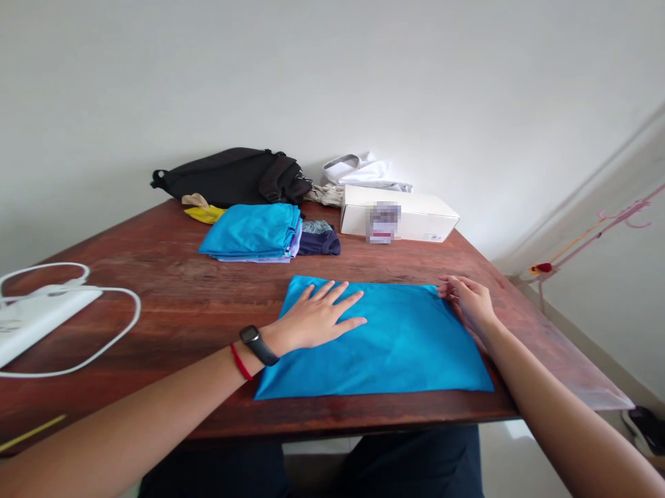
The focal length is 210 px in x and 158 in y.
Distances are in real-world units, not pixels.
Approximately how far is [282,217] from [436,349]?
49.9 centimetres

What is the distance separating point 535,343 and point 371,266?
376mm

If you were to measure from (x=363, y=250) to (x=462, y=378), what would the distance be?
1.282ft

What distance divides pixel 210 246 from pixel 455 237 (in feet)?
2.351

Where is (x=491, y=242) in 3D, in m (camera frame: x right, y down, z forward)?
(1.078, -0.056, 1.307)

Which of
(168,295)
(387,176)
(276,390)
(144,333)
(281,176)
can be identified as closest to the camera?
(276,390)

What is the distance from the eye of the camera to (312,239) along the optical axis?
1.912 feet

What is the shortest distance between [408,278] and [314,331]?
0.279 metres

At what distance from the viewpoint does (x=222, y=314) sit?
15.51 inches

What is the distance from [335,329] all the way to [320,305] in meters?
0.053

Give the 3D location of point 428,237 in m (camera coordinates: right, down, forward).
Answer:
(0.304, -0.049, 0.636)

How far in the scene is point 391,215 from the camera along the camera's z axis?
58.2 centimetres

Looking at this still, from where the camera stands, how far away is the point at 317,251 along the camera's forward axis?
0.533 metres

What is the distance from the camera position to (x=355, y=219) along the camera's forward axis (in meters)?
0.597

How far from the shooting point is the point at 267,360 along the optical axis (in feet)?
0.909

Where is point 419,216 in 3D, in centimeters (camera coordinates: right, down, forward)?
(25.9, -12.8, 59.8)

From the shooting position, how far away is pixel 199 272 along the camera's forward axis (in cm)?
48.0

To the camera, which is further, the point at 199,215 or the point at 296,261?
the point at 199,215

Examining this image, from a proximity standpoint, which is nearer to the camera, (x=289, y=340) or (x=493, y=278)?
(x=289, y=340)

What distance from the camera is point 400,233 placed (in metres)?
0.597

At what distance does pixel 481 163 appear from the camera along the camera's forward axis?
39.54 inches

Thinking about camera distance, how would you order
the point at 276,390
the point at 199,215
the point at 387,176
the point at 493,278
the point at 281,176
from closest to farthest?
1. the point at 276,390
2. the point at 493,278
3. the point at 199,215
4. the point at 281,176
5. the point at 387,176

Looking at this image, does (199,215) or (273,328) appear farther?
(199,215)
